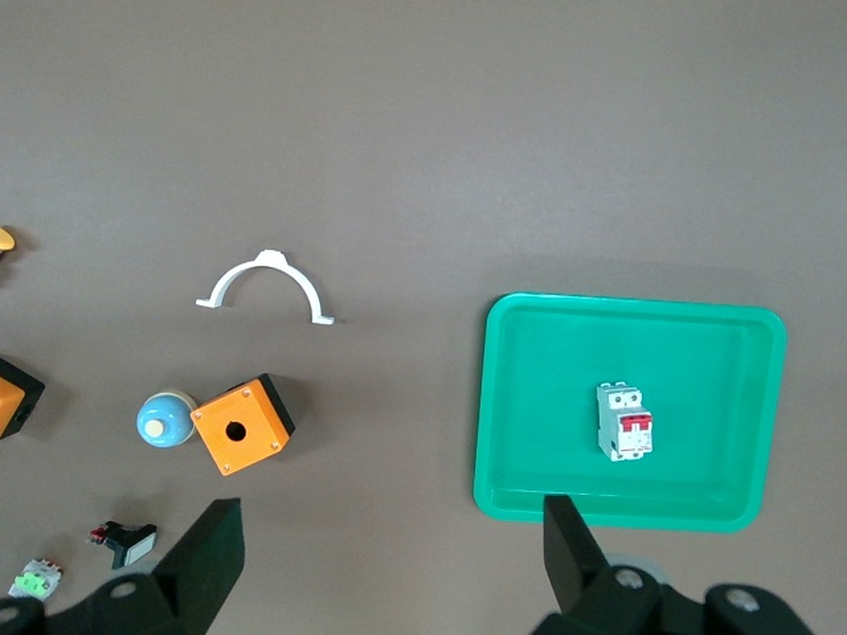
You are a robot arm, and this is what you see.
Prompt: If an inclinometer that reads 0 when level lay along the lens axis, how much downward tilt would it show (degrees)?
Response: about 82 degrees

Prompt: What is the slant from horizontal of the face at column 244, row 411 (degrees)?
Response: about 3 degrees

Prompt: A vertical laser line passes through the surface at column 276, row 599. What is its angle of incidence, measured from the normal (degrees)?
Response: about 0 degrees

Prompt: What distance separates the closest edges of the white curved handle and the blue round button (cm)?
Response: about 10 centimeters

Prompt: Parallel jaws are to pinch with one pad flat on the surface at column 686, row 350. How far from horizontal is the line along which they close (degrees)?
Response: about 89 degrees

